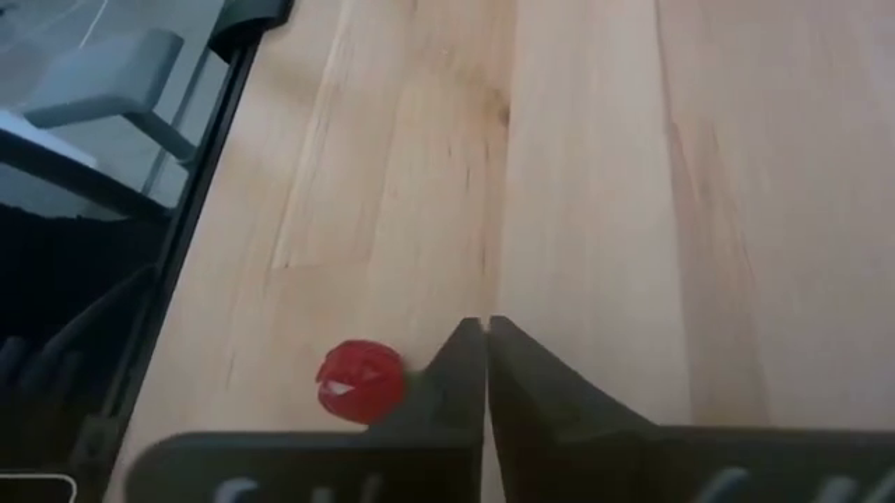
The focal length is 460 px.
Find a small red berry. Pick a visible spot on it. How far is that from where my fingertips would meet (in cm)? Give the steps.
Where the fingertips would meet: at (488, 332), depth ≈ 10.9 cm
Small red berry: at (361, 380), depth ≈ 12.1 cm
Forward = object depth - fingertip depth = 12.1 - 10.9 = 1.2 cm
Right of the fingertips ≈ -3.3 cm
Down from the fingertips ≈ 1.5 cm
Straight-line distance = √(forward² + right² + down²) = √(1.2² + (-3.3)² + 1.5²) = 3.8 cm
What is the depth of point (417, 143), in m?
0.171
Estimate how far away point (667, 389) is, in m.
0.102
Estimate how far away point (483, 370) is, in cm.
7.8
